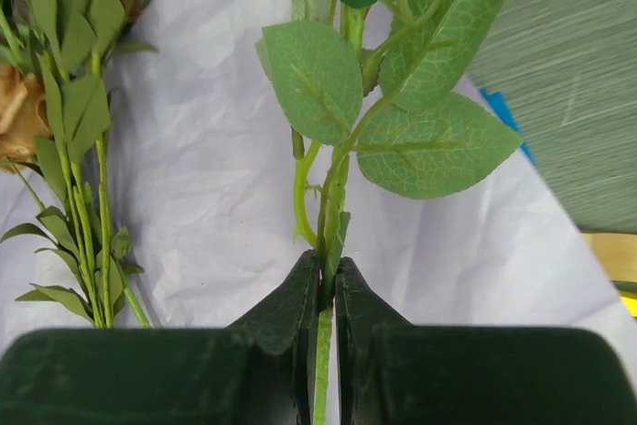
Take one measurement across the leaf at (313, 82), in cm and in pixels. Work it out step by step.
Physical size ≈ 2.5 cm
Endpoints: (274, 90), (359, 73)
Size in pixels = √((359 − 274)² + (90 − 73)²) = 87 px
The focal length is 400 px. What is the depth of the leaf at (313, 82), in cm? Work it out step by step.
Distance from the camera = focal length × physical size / size in pixels = 400 × 2.5 / 87 = 11.5 cm
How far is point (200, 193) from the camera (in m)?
0.235
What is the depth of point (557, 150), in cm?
20.9
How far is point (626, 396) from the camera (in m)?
0.032
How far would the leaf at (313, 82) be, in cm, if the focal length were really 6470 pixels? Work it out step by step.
Distance from the camera = focal length × physical size / size in pixels = 6470 × 2.5 / 87 = 185.9 cm
